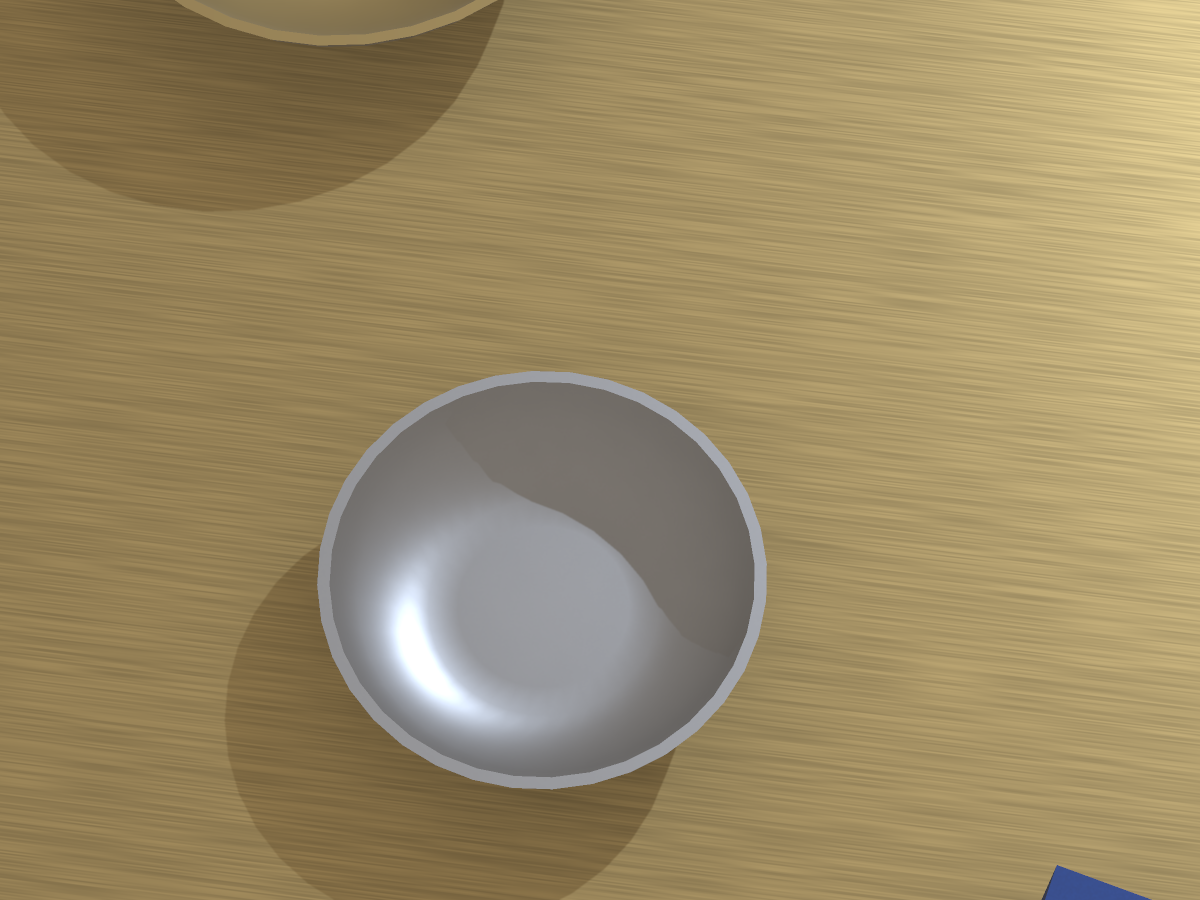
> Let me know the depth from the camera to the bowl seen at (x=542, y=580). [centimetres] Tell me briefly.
Close to 83.2 cm.
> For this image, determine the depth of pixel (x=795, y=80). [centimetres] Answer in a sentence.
The camera is 89.5 cm from pixel (x=795, y=80).
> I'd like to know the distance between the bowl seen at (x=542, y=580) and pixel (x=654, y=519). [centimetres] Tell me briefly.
Around 3.2 cm, point to point.
